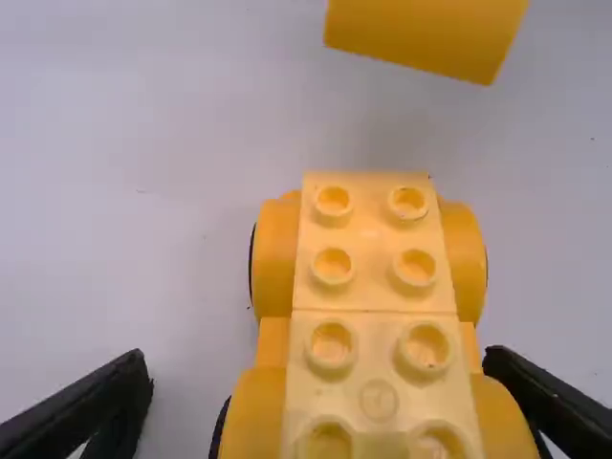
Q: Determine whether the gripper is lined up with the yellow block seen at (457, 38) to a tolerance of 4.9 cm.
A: no
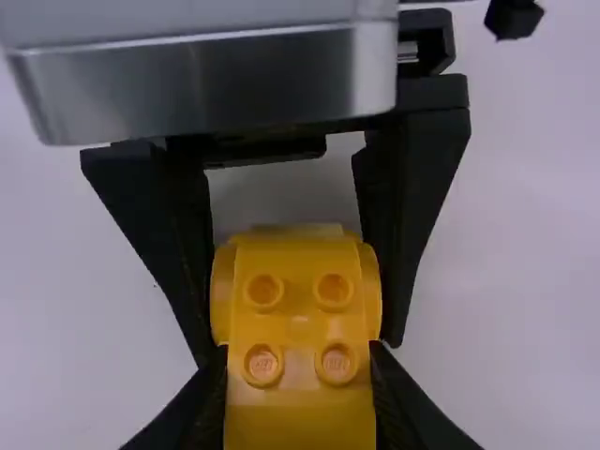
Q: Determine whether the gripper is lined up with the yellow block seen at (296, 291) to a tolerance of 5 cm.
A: yes
